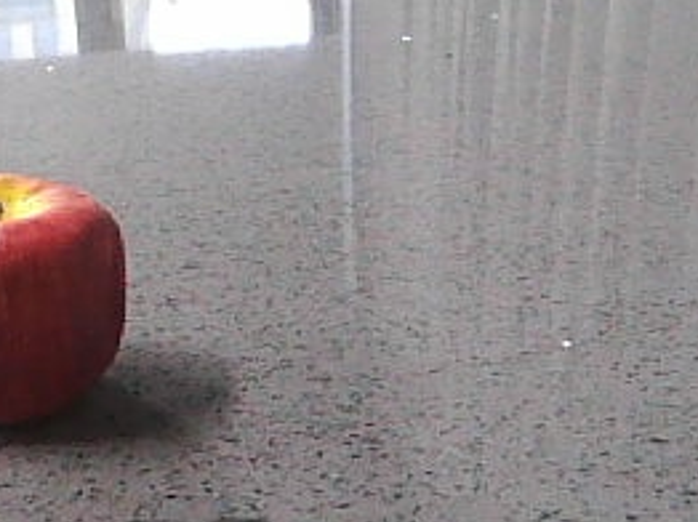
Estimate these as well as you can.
From where the picture was taken, the apple at (6, 294) is about 13.7 inches away.
Looking at the spot at (211, 360) and the spot at (219, 507), the camera sits closer to the spot at (219, 507).
The estimated depth of the spot at (67, 190) from the camera is 14.8 inches.
